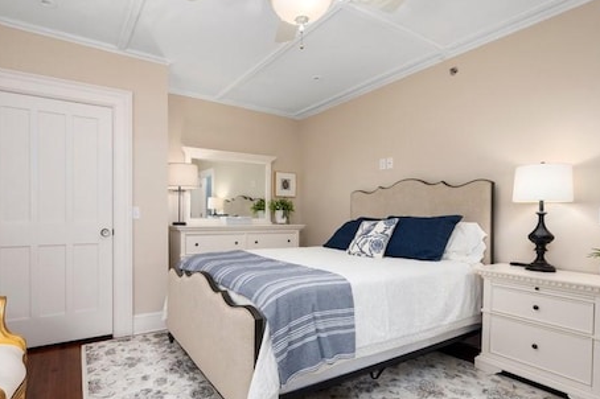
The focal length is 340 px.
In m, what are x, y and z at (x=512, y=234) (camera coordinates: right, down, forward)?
(1.61, 0.28, 2.81)

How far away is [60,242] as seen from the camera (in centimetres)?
261

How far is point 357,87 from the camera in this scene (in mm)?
4005

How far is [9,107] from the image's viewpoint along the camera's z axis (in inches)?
96.3

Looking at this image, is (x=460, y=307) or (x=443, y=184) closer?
(x=460, y=307)

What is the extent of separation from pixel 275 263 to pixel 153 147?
1.68 metres

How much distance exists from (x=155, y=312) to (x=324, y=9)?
278cm

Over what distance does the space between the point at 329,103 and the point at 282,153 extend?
0.92m

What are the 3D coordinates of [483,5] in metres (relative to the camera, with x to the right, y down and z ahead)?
(1.22, -1.31, 2.55)

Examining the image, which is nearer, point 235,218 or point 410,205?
point 410,205

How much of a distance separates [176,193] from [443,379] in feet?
10.2

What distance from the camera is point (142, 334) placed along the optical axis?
114 inches

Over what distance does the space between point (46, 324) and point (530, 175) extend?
3720 mm

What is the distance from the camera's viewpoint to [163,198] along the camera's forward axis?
10.2 ft

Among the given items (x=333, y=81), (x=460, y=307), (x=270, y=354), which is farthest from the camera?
(x=333, y=81)

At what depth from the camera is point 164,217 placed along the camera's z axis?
3115 millimetres

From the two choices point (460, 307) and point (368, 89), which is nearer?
point (460, 307)

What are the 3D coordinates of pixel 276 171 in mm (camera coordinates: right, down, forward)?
(-346, -381, 4738)

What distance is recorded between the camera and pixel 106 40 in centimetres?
277

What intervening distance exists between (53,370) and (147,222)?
1.34 meters

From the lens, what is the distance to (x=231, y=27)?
263 cm

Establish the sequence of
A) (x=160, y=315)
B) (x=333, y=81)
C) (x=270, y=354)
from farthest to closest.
(x=333, y=81) → (x=160, y=315) → (x=270, y=354)

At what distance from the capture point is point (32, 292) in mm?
2483
